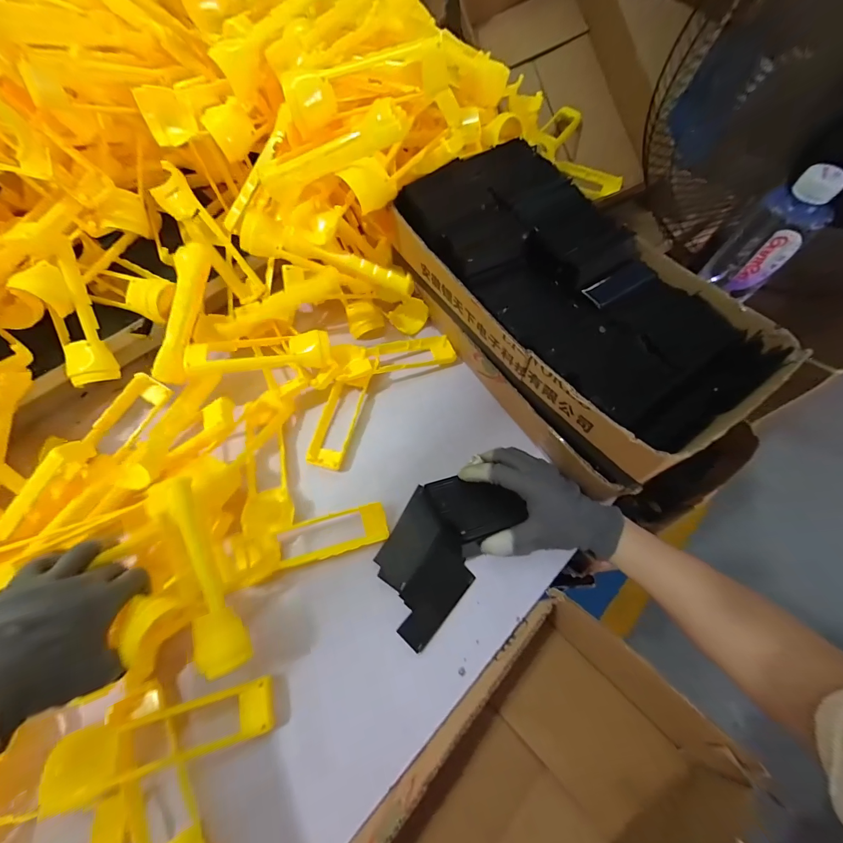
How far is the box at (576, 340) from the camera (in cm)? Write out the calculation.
Endpoints: (438, 168), (721, 441)
Real size ≈ 45.2 cm
Size in the image = √((721 - 438)² + (441 - 168)²) = 393 px
Focal length ≈ 370 px
Depth = focal length · real size / size in the image = 370 · 45.2 / 393 = 42.6 cm
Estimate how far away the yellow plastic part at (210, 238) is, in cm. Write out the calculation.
Endpoints: (162, 163), (260, 297)
Real size ≈ 20.6 cm
Size in the image = √((260 - 162)² + (297 - 163)²) = 166 px
Depth = focal length · real size / size in the image = 370 · 20.6 / 166 = 45.9 cm
